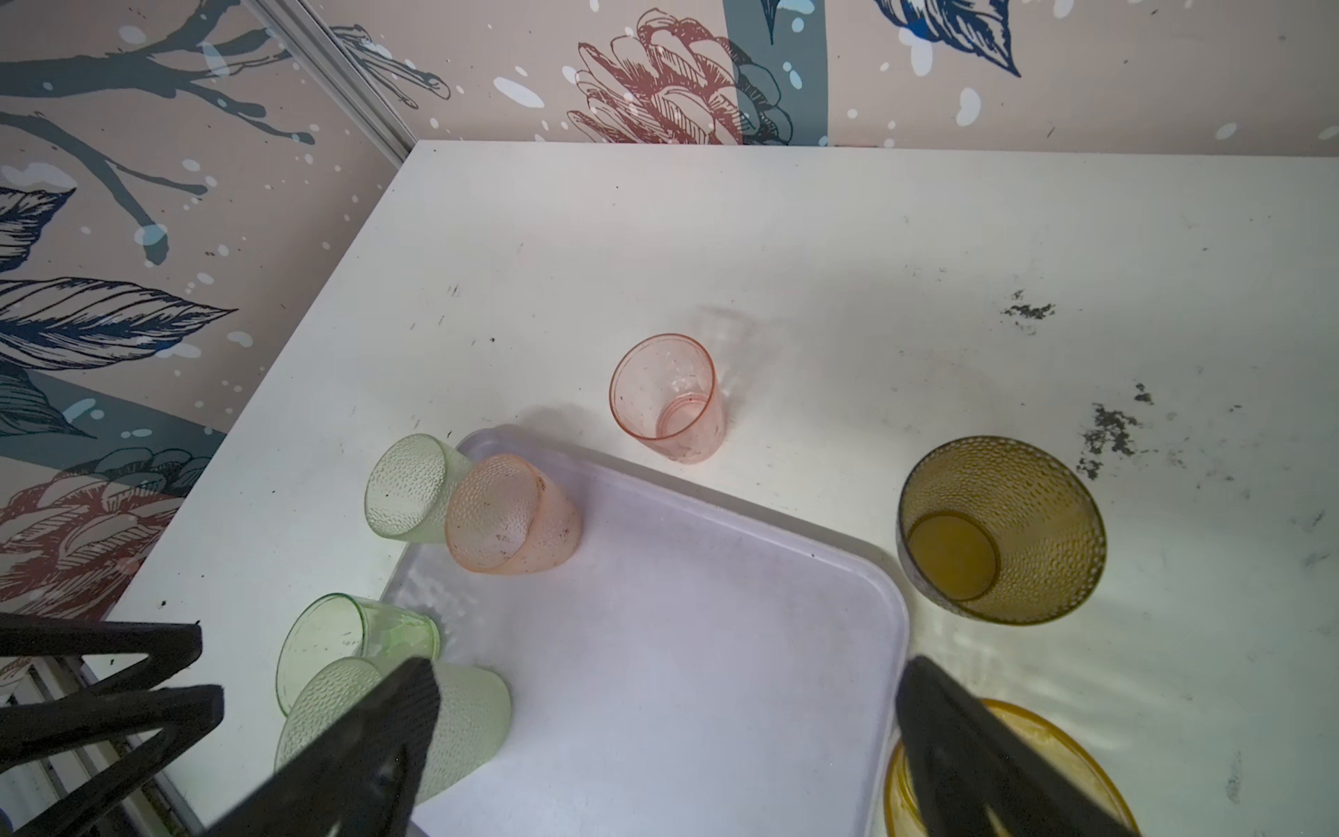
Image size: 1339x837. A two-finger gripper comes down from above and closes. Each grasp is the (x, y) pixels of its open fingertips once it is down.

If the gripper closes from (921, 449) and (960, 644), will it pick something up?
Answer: Yes

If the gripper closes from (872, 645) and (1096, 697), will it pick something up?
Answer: No

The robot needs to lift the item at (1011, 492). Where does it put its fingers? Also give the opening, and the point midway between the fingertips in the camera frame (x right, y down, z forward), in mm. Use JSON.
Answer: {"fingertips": [[908, 462], [1064, 628]], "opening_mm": 90, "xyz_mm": [150, 57, 227]}

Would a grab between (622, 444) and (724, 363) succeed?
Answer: Yes

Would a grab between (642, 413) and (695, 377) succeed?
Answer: No

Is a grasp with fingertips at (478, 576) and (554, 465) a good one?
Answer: Yes

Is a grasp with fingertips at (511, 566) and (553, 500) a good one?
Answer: No

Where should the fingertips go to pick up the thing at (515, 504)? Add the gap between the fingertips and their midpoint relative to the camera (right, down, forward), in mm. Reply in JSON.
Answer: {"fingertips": [[489, 588], [542, 458]], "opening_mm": 90, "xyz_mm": [-108, 73, 334]}

